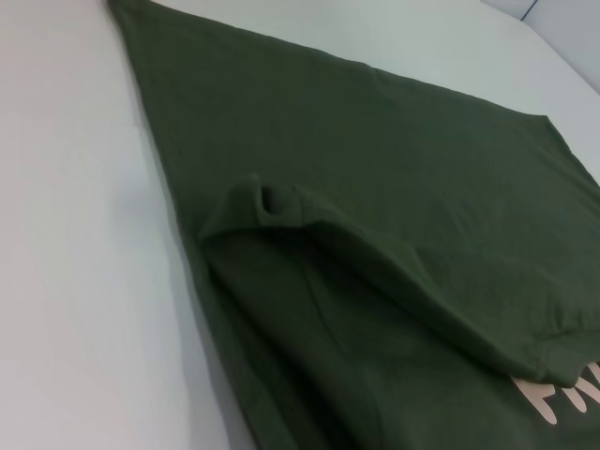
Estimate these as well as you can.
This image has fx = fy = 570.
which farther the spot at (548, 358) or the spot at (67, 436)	The spot at (548, 358)
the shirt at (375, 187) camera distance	39.0 cm
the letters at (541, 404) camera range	31.1 cm
